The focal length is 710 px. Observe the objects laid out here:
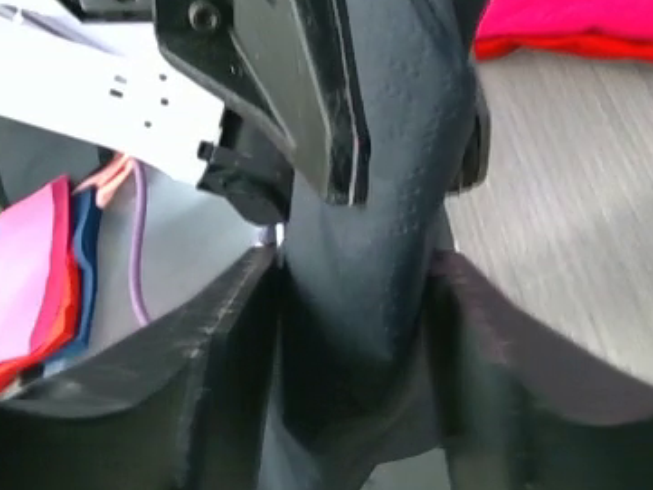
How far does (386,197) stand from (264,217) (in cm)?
41.5

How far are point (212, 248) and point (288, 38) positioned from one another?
0.592m

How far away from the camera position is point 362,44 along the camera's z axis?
0.092 metres

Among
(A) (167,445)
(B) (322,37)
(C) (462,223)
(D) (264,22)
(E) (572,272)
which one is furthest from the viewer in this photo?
(C) (462,223)

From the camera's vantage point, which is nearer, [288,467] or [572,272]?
[288,467]

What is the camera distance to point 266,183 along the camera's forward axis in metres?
0.472

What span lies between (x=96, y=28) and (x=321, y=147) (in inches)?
15.64

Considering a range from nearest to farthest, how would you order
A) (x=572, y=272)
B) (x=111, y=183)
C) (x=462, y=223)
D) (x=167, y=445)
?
1. (x=167, y=445)
2. (x=572, y=272)
3. (x=462, y=223)
4. (x=111, y=183)

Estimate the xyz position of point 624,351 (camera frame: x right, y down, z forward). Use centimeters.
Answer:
(16.4, 5.8, 38.5)

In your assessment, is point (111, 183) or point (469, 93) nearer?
point (469, 93)

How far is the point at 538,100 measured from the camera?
18.94 inches

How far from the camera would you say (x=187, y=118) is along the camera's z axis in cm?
45.4

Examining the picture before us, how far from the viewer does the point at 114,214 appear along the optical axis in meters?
0.853

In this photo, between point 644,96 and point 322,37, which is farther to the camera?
point 644,96

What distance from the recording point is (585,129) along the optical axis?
17.59 inches

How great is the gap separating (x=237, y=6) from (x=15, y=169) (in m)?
0.886

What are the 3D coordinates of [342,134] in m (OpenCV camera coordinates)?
(0.002, -0.015, 0.098)

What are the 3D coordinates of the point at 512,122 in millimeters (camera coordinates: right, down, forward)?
(132, -87, 491)

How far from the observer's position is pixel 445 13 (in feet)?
0.262

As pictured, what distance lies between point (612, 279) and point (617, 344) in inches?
1.49

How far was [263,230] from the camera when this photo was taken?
0.632m

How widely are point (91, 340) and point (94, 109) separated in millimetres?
409

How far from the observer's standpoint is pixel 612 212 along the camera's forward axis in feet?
1.362
